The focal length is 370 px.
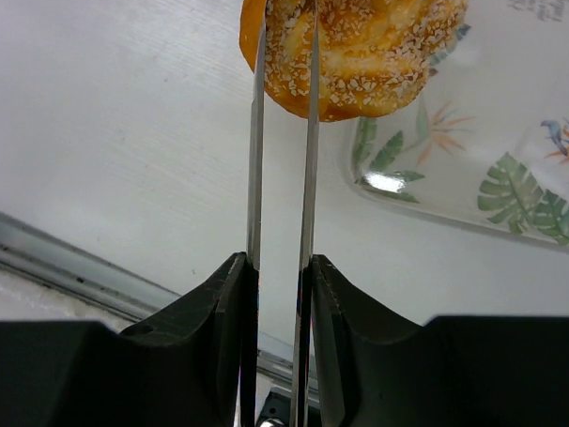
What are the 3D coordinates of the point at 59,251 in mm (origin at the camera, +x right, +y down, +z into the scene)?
(-231, 39, 373)

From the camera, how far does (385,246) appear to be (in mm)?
391

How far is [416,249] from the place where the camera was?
0.393m

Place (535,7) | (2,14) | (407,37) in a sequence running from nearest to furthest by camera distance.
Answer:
(407,37), (2,14), (535,7)

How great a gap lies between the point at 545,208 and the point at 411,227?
5.73 inches

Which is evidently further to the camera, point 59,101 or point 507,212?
point 507,212

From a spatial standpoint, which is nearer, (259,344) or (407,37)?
(407,37)

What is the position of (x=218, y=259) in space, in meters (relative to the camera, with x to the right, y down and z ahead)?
(-0.069, 0.047, 0.383)

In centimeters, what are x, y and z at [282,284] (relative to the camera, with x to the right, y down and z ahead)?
(-0.3, 7.5, 38.9)

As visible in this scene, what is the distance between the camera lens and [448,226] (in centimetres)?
39.3

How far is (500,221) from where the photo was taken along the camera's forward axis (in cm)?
39.3

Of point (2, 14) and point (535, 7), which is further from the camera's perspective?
point (535, 7)

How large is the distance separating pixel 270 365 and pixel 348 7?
1.132 ft

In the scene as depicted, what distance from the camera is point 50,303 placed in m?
0.376

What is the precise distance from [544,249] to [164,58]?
0.445 meters

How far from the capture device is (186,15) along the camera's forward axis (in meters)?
0.361

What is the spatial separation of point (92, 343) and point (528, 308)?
476 millimetres

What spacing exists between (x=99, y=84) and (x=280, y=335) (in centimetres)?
31.6

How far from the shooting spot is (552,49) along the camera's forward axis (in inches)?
14.90

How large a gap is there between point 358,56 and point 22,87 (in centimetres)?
35.3

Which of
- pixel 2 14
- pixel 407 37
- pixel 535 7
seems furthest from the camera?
pixel 535 7

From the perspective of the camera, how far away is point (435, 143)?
381 mm

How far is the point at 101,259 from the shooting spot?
14.81 inches
